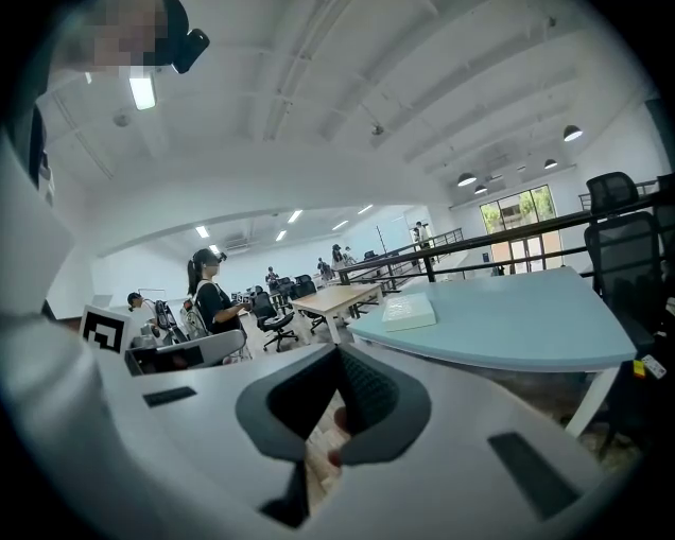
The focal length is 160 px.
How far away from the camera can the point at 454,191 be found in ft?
17.40

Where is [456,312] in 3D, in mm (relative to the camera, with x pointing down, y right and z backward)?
(208, 573, -652)

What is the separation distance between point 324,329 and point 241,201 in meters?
2.50

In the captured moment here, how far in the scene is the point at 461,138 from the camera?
9.871 feet

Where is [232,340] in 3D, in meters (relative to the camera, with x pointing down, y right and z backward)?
(0.080, -0.118, -0.154)

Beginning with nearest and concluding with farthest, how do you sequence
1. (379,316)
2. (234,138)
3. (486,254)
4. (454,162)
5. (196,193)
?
(379,316) → (196,193) → (234,138) → (454,162) → (486,254)

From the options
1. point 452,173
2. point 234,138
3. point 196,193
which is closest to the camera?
point 196,193

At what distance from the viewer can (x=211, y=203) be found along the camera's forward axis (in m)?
1.66

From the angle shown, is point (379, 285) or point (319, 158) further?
point (319, 158)

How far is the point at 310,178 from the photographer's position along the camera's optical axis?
250.5 cm

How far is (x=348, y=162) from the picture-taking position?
3.04 m

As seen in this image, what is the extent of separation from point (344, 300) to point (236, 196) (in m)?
1.96

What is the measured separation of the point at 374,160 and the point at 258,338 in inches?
200.74

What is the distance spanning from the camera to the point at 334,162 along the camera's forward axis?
111.58 inches

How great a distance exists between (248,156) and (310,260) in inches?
157.63

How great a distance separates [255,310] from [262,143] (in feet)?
9.51

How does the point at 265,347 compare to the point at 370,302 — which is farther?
the point at 265,347

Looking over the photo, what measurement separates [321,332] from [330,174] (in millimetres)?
2961

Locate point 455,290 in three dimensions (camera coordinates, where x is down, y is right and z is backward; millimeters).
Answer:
(137, 774, -903)

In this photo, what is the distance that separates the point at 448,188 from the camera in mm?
5334

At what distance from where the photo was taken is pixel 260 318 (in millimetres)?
2657

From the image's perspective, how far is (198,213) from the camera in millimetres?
1568
